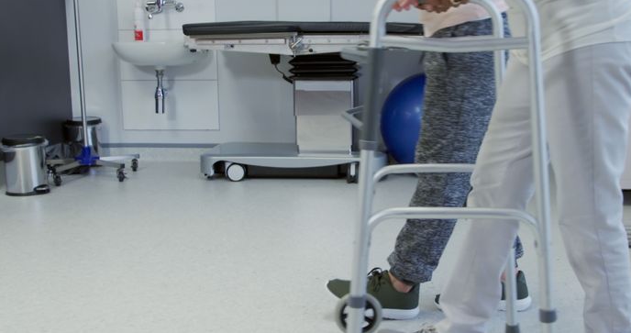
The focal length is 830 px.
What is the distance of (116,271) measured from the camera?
2.72 metres

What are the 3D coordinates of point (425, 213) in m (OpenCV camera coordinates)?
(0.18, 0.08, 1.37)

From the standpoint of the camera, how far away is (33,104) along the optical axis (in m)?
4.54

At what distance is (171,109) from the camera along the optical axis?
16.3 ft

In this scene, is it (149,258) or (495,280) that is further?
(149,258)

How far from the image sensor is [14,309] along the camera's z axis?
2.37m

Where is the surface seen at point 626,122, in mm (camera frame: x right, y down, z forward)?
(590, -84, 1526)

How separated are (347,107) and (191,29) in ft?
2.79

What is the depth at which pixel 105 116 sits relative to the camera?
5065 millimetres

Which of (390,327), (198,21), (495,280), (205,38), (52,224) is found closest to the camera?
(495,280)

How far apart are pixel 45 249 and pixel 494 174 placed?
1931 mm

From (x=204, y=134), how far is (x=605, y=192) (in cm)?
369

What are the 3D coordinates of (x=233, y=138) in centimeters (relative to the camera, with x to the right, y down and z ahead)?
(-49, -16, 499)

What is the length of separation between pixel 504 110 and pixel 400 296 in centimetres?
74

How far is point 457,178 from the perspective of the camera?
2024 mm

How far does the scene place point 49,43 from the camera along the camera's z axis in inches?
187

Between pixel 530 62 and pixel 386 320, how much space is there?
1.03 metres

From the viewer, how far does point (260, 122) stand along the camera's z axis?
4943 mm

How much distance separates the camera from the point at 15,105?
4340 millimetres

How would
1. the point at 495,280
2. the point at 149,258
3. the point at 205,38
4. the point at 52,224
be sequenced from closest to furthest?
1. the point at 495,280
2. the point at 149,258
3. the point at 52,224
4. the point at 205,38

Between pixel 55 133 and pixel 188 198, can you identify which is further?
pixel 55 133

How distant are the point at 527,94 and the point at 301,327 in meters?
0.93
